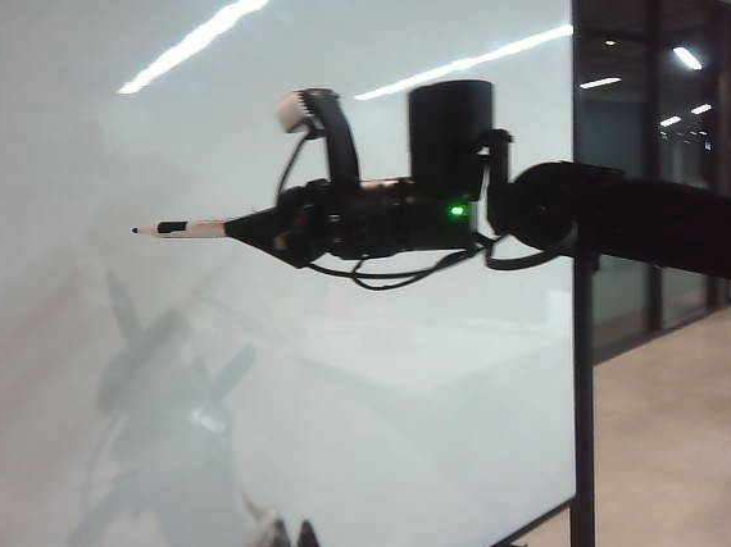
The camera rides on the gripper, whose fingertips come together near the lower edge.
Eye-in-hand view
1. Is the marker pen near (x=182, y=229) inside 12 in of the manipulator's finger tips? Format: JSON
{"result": false}
